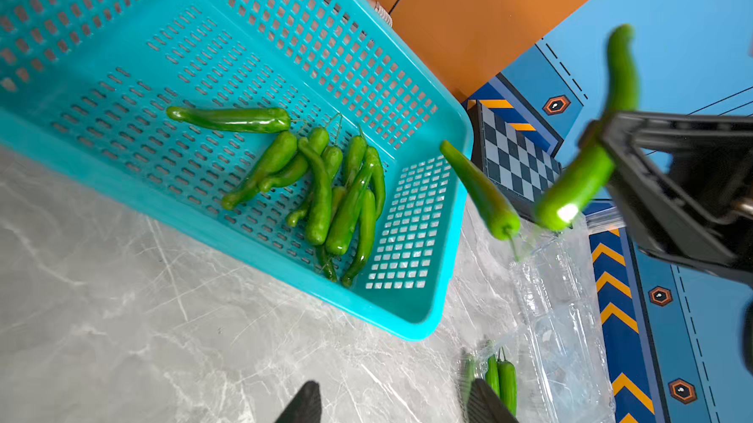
**How much should the claw move across and up or down to aim at the teal basket at (111,52), in centimetres?**
left 23.2, up 10.8

**you're the gripper. is the curved pepper at (235,119) less than 70 centimetres from your fingertips?**
Yep

**In the approach direction, what's the distance between the fingertips and the teal basket at (111,52), in centimetres? Leave out the unit.**
20.5

